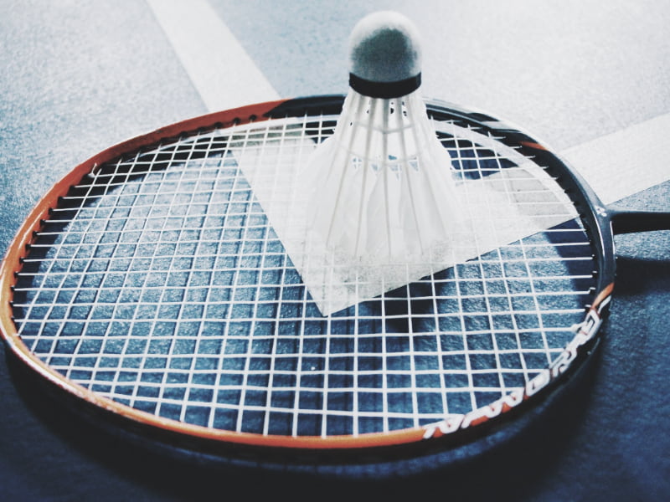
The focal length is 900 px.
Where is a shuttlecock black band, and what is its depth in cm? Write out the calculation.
Pixel: (384, 87)
Opposite edges: (351, 87), (418, 87)
Span in the image = 418 - 351 = 67 px
Physical span: about 2.3 cm
Distance from the camera = focal length * physical span / span in the image = 900 * 2.3 / 67 = 30.9 cm
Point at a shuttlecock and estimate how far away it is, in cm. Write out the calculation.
Pixel: (383, 155)
Opposite edges: (378, 260), (385, 12)
Span in the image = sqrt((385 - 378)^2 + (260 - 12)^2) = 248 px
Physical span: about 9.5 cm
Distance from the camera = focal length * physical span / span in the image = 900 * 9.5 / 248 = 34.5 cm
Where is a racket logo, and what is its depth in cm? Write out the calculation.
Pixel: (530, 386)
Opposite edges: (425, 438), (607, 301)
Span in the image = sqrt((607 - 425)^2 + (438 - 301)^2) = 228 px
Physical span: about 7.6 cm
Distance from the camera = focal length * physical span / span in the image = 900 * 7.6 / 228 = 30.0 cm
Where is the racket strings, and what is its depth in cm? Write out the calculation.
Pixel: (248, 313)
Opposite edges: (18, 279), (579, 317)
Span in the image = sqrt((579 - 18)^2 + (317 - 279)^2) = 562 px
Physical span: about 22.9 cm
Distance from the camera = focal length * physical span / span in the image = 900 * 22.9 / 562 = 36.7 cm
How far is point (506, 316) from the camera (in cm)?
36.1
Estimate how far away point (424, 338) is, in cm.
35.6
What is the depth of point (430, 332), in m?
0.354
